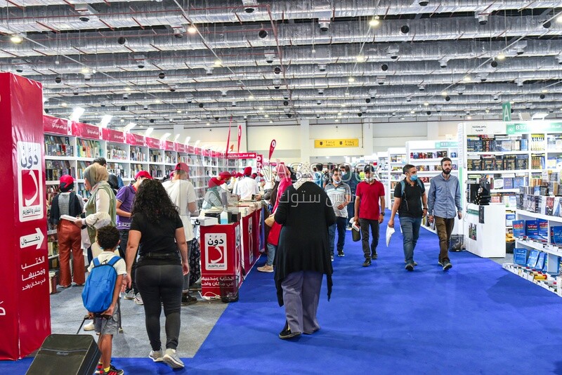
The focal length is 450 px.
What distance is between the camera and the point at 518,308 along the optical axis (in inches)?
199

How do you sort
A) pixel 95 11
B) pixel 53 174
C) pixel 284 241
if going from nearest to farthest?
1. pixel 284 241
2. pixel 53 174
3. pixel 95 11

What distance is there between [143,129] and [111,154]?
2258 cm

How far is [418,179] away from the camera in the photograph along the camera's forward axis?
288 inches

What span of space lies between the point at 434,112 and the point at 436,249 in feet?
62.8

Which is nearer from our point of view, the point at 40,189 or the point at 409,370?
the point at 409,370

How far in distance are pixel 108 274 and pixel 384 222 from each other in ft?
39.4

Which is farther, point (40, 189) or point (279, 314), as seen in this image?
point (279, 314)

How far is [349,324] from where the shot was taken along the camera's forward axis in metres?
4.58

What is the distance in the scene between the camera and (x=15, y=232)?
384cm

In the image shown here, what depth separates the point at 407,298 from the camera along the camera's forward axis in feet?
18.1

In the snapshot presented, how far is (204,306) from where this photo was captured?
5312 millimetres

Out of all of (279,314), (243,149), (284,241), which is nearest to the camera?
(284,241)

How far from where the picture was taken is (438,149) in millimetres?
14609

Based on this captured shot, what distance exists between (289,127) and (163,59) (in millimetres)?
17104

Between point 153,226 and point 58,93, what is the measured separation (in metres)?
17.8

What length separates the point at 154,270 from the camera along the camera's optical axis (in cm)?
343

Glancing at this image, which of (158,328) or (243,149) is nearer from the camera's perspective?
(158,328)

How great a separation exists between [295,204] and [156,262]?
53.0 inches

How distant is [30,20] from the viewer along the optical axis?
9.73 meters

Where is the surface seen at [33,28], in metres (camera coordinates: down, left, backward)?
(-3.57, 5.56, -10.16)

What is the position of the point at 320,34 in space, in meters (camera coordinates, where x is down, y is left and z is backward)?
(-3.71, -0.96, -10.96)

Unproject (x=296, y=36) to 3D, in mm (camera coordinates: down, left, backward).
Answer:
(-3724, -371, -11141)
